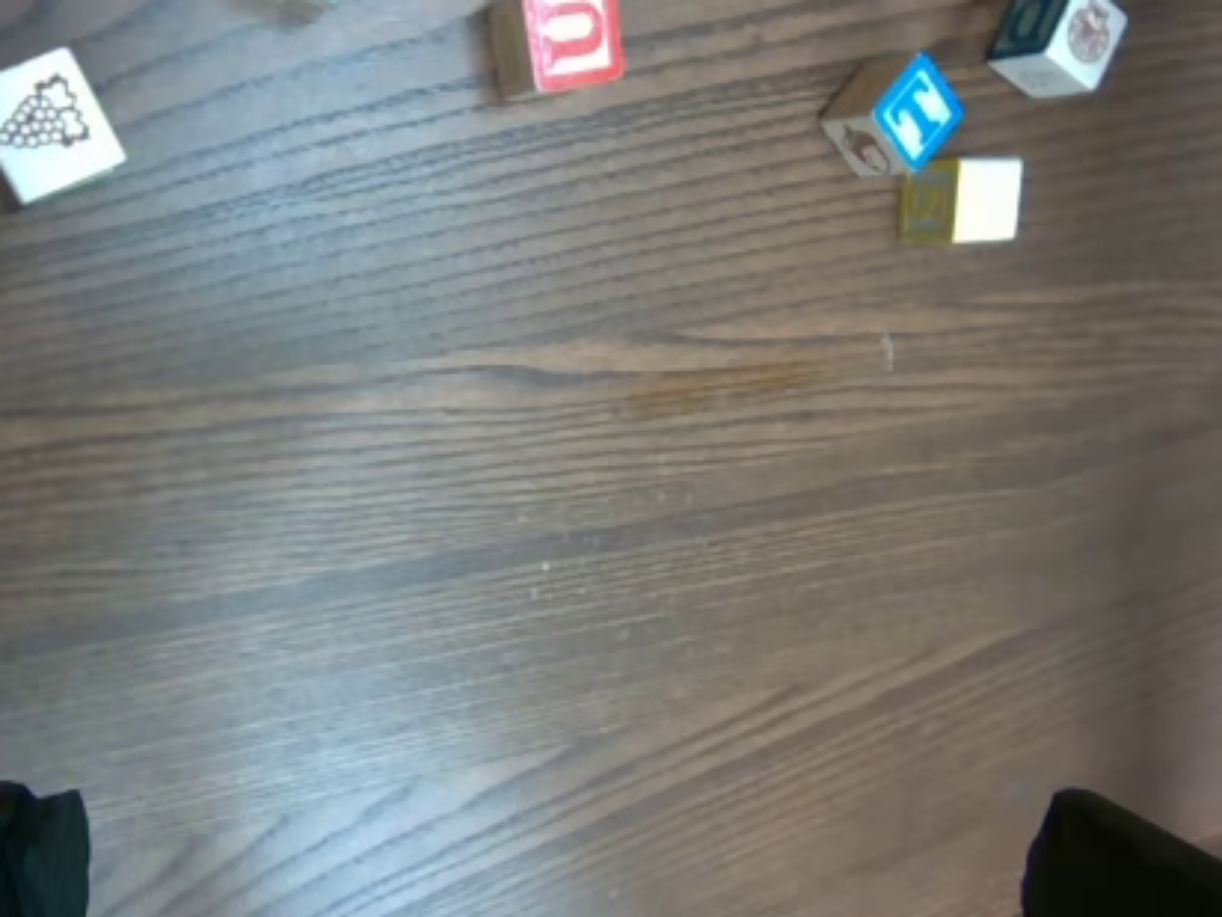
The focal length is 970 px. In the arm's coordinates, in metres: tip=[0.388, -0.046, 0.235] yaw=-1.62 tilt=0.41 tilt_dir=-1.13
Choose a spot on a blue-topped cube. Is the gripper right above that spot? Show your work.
Blue-topped cube: pixel (891, 117)
Spot straight below the gripper: (243, 417)
Offset right in the image ≈ 0.222 m
Offset up in the image ≈ 0.100 m
Image right, in the arm's axes = (cos(yaw), sin(yaw)) = (cos(-1.62), sin(-1.62)) = (-0.049, -0.999)
Image up, in the arm's axes = (-sin(yaw), cos(yaw)) = (0.999, -0.049)
Move = offset right × image right + offset up × image up = 0.222 × (-0.049, -0.999) + 0.100 × (0.999, -0.049) = (0.089, -0.227) m
Goal = tip + move = (0.388, -0.046) + (0.089, -0.227) = (0.477, -0.273) m
Length of the move = √(0.089² + (-0.227)²) = 0.244 m
Lined up (within 0.02 m)? 0.244 ≥ 0.02, so no
